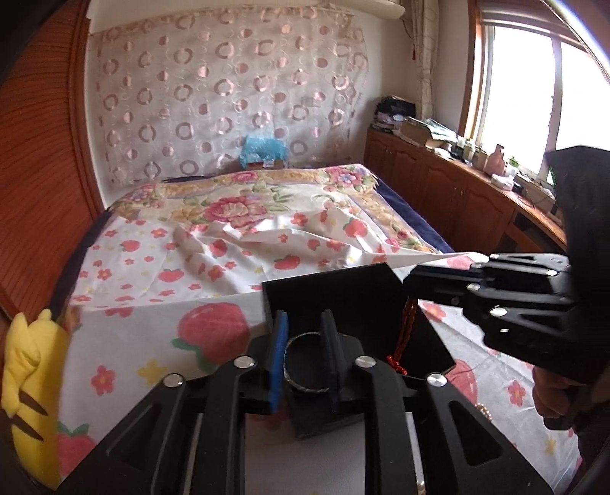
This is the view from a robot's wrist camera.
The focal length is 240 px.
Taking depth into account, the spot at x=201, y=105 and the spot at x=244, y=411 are 76.4 inches apart.
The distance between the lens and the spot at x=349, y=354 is 3.3 inches.
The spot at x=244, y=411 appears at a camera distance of 2.5 inches.
